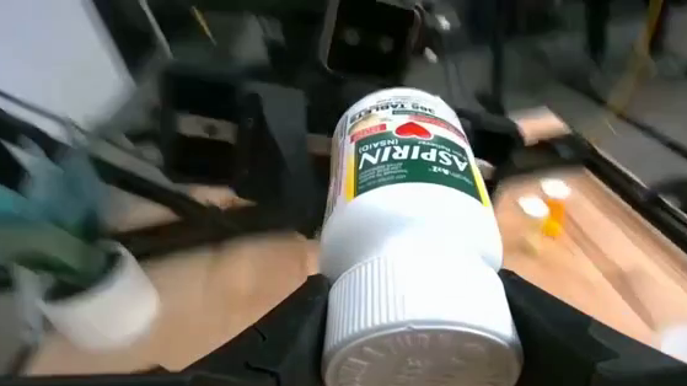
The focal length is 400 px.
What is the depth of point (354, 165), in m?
0.111
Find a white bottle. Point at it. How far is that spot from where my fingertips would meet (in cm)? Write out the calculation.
Where the fingertips would meet: at (414, 288), depth ≈ 10.9 cm
White bottle: at (422, 354), depth ≈ 7.7 cm
Ahead = object depth - fingertip depth = 7.7 - 10.9 = -3.2 cm
Right of the fingertips ≈ -0.2 cm
Down from the fingertips ≈ 0.7 cm
Total distance = √(ahead² + right² + down²) = √((-3.2)² + (-0.2)² + 0.7²) = 3.3 cm
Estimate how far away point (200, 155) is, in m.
0.189
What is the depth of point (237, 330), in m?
0.433
